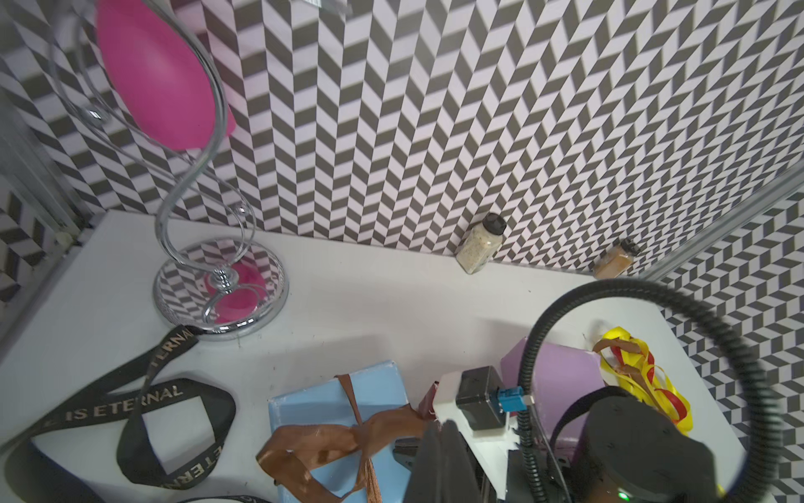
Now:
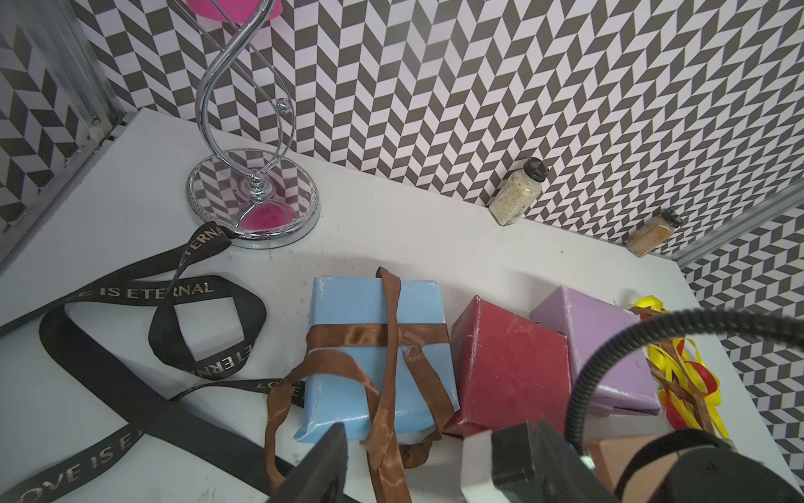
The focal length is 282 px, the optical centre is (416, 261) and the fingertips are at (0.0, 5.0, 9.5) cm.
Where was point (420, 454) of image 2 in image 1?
out of view
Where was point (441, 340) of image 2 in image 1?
[406, 426]
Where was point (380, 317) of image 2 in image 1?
[342, 413]
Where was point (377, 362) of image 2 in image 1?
[340, 465]
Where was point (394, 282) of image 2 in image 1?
[348, 384]
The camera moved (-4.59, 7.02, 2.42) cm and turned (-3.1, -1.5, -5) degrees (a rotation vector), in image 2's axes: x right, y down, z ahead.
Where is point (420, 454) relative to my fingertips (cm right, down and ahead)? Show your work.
Same point in image 1: out of view, so can't triangulate
Estimated depth ≈ 29.0 cm
Right of the camera ≈ 0.3 cm
Down from the camera ≈ 18.5 cm
From the fingertips = (right, down, depth) − fingertips = (0.3, 18.5, 29.0) − (0.0, 5.0, 9.5) = (0.3, 13.5, 19.5) cm
Would closing now pinch that exact spot? no
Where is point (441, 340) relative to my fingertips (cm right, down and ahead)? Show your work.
Same point in image 1: (406, 426)
Lens distortion: small, but non-square pixels can throw off triangulation
Estimated depth ≈ 30.0 cm
Right of the camera ≈ 2.6 cm
Down from the camera ≈ 7.8 cm
From the fingertips = (right, down, depth) − fingertips = (2.6, 7.8, 30.0) − (0.0, 5.0, 9.5) = (2.6, 2.8, 20.5) cm
Would closing now pinch that exact spot? no
